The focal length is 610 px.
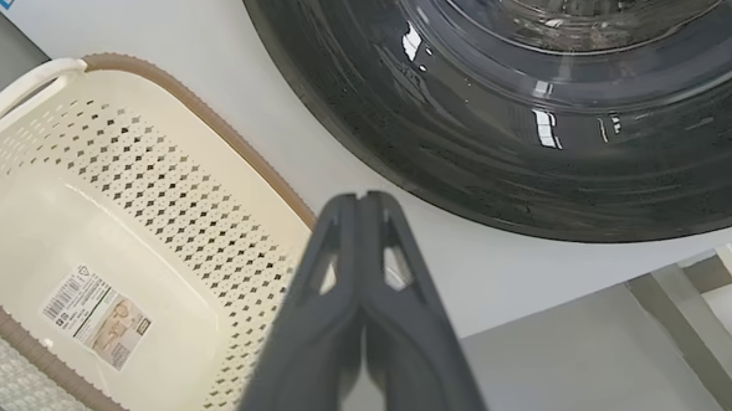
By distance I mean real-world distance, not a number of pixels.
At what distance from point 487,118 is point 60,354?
343 millimetres

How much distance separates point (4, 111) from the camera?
1.106ft

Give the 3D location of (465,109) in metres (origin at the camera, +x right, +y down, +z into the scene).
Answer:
(0.068, -0.066, 0.416)

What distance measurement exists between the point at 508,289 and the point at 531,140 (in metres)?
0.179

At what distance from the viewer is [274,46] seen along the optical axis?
16.02 inches

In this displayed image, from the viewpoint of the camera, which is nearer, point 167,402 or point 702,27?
point 702,27

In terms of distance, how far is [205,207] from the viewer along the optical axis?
1.710 ft

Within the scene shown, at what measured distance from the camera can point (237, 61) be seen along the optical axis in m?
0.456

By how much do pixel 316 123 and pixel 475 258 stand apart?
0.600 ft

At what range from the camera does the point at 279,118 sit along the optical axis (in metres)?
0.484

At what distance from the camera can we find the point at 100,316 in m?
0.485

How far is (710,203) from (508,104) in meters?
0.147

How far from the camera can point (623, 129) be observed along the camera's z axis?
40.8 centimetres

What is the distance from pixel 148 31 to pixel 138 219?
0.536 feet

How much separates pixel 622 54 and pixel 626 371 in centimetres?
97.8

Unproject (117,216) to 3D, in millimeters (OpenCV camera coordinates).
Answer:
(-211, 9, 524)

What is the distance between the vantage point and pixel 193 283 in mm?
556

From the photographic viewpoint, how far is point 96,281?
49.4 cm

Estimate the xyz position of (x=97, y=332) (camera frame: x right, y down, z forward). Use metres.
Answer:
(-0.202, 0.094, 0.479)
